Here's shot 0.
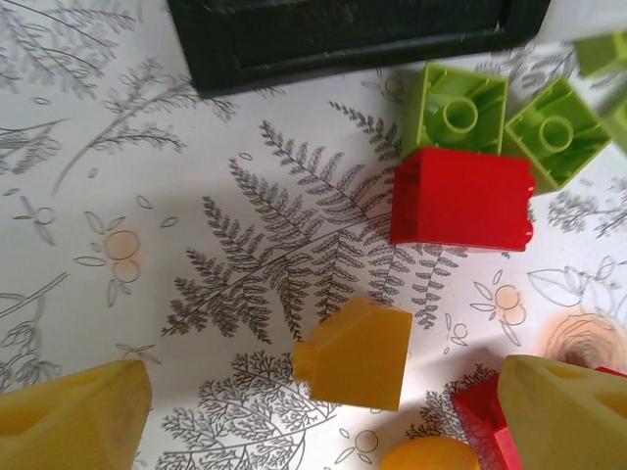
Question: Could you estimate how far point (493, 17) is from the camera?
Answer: 12.5 centimetres

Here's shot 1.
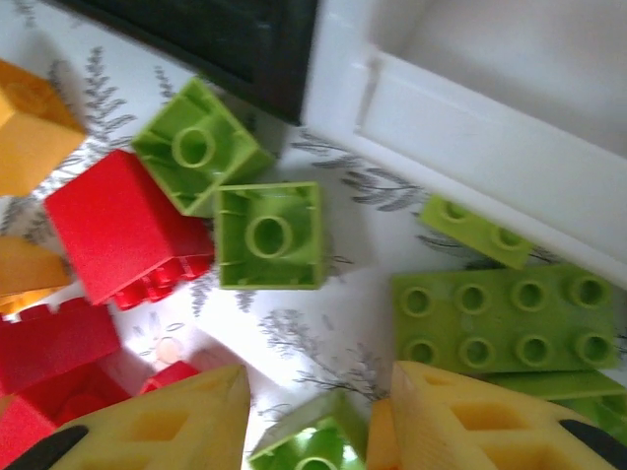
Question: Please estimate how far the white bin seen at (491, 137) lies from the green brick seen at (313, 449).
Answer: 10.1 centimetres

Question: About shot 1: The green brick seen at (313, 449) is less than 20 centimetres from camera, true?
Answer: yep

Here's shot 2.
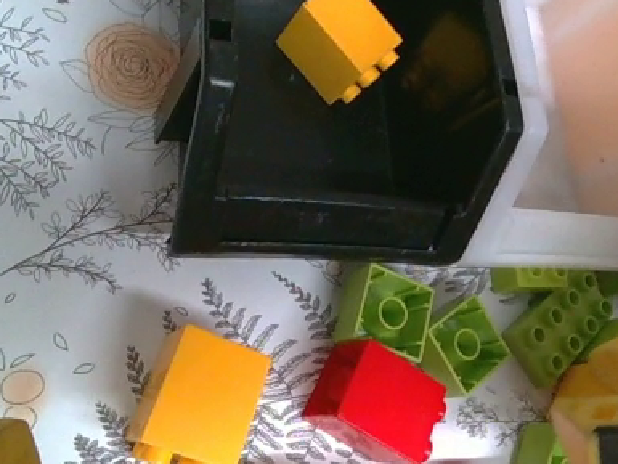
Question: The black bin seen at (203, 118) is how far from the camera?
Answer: 18.6 centimetres

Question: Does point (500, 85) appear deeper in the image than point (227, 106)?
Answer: yep

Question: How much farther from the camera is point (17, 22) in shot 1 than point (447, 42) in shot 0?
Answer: 3.2 centimetres

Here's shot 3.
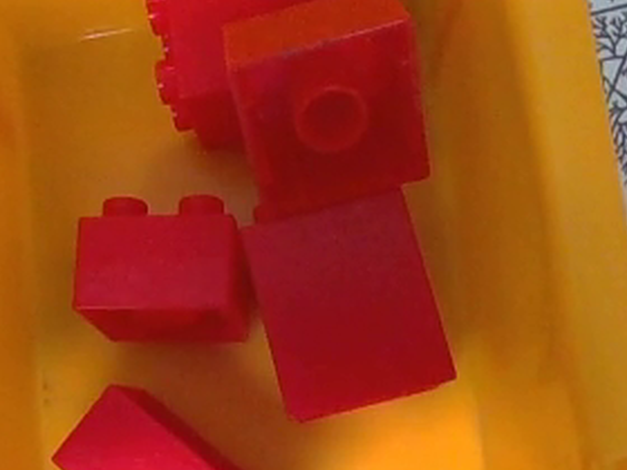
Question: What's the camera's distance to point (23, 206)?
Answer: 20.2 centimetres

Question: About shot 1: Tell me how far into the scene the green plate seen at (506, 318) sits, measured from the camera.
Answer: 11.5 centimetres

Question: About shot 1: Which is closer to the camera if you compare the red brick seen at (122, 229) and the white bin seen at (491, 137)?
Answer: the white bin

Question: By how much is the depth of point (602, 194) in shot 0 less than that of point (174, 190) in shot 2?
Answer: 8.4 centimetres

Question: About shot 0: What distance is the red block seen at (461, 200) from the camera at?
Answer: 12.5 centimetres

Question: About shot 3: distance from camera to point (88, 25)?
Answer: 20.6 centimetres

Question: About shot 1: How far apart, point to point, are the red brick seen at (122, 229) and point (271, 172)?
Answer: 5.2 centimetres

